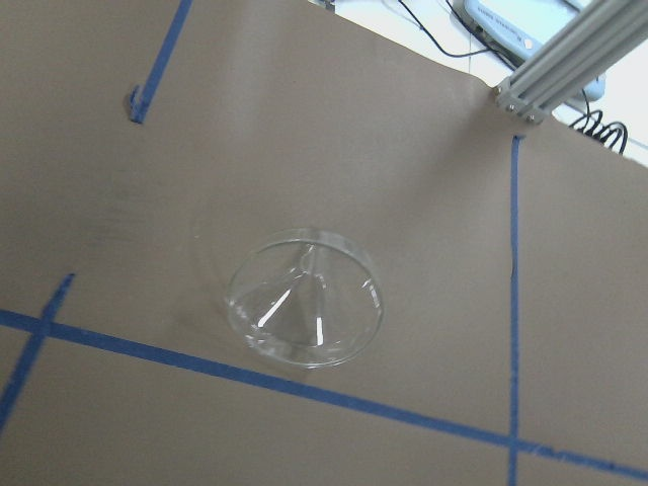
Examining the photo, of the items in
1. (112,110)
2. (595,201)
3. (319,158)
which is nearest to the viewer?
(112,110)

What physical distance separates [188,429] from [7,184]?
8.55 inches

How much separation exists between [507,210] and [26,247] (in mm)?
465

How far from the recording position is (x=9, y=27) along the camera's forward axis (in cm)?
37.2

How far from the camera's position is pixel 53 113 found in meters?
0.36

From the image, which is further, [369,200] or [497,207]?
[497,207]

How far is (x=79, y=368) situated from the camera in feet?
1.03

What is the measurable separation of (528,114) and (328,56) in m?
0.26

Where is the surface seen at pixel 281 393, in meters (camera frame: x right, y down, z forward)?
(-0.033, 0.115, 0.364)

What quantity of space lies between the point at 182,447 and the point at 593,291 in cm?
47.0

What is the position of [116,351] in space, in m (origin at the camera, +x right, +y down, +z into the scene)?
(-0.144, 0.075, 0.328)

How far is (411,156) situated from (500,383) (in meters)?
0.24

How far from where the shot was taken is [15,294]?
31.4cm

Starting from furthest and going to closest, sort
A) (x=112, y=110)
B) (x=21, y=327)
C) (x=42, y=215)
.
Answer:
(x=112, y=110) → (x=42, y=215) → (x=21, y=327)

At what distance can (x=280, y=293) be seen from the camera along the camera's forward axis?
390 mm

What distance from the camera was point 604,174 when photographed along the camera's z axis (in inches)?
24.58

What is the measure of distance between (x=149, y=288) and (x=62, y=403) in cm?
9.3

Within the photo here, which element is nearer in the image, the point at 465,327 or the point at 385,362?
the point at 385,362

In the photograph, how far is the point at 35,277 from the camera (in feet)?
1.06

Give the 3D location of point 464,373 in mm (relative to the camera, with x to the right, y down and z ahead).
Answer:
(130, 119, 436)

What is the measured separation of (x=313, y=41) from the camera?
502mm

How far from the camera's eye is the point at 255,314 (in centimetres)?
37.6

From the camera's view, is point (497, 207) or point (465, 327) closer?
point (465, 327)
